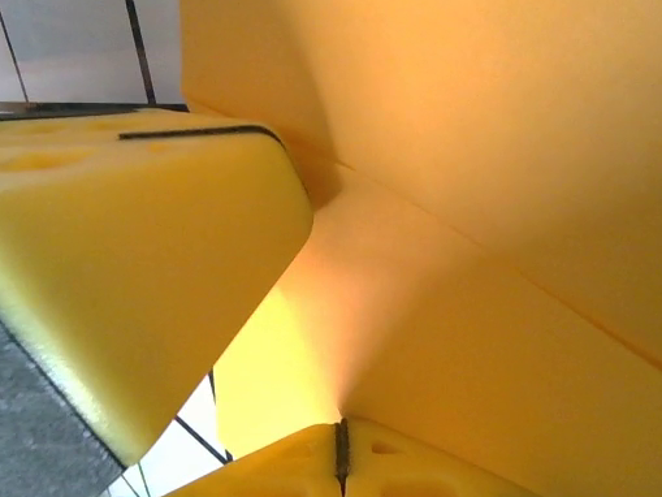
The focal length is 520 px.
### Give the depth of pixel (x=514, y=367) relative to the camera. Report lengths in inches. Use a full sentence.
The depth of pixel (x=514, y=367) is 2.5 in.

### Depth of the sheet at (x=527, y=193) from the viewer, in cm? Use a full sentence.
In this image, the depth of the sheet at (x=527, y=193) is roughly 5.4 cm.

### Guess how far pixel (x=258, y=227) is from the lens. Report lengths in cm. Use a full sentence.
From the viewpoint of this photo, pixel (x=258, y=227) is 6.6 cm away.

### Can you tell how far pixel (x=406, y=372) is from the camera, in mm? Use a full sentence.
Pixel (x=406, y=372) is at a depth of 78 mm.

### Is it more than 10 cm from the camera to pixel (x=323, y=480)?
no

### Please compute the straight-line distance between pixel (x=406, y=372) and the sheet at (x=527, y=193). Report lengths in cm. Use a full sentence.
A straight line from pixel (x=406, y=372) to the sheet at (x=527, y=193) would be 3.5 cm long.

